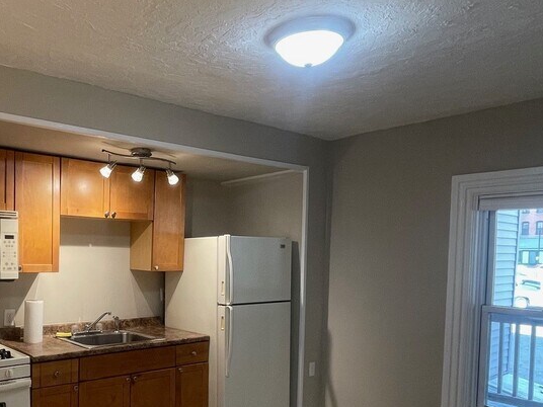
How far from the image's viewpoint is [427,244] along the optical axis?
3.79 metres

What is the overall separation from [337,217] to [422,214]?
666 millimetres

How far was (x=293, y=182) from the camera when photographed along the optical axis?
4.18 meters

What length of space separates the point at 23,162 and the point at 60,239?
66 cm

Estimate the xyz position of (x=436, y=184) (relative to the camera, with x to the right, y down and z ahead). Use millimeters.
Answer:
(1052, -89, 3809)

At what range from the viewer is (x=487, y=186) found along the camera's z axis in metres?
3.59

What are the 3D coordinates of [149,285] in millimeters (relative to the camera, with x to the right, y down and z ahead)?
(-1038, 687, 3983)

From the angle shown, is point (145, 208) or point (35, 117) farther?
point (145, 208)

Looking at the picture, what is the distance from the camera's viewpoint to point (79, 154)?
3133 mm

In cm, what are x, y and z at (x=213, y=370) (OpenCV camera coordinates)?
(-44, 123, 351)

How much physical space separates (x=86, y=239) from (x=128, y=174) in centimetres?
63

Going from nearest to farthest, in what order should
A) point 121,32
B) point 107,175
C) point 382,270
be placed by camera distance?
point 121,32 < point 107,175 < point 382,270

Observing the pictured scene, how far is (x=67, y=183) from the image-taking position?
10.2 ft

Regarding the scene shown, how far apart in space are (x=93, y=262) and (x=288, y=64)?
2.12 meters

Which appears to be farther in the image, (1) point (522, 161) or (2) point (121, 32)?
(1) point (522, 161)

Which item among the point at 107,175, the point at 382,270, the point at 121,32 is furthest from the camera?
the point at 382,270

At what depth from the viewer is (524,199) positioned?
3.46m

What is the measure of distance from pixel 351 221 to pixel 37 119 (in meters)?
2.57

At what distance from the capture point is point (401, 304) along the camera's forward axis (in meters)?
3.85

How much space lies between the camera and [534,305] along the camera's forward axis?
3430mm

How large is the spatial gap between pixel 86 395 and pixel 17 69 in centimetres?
193

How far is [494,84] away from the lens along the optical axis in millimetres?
3152

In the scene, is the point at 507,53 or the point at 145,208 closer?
the point at 507,53
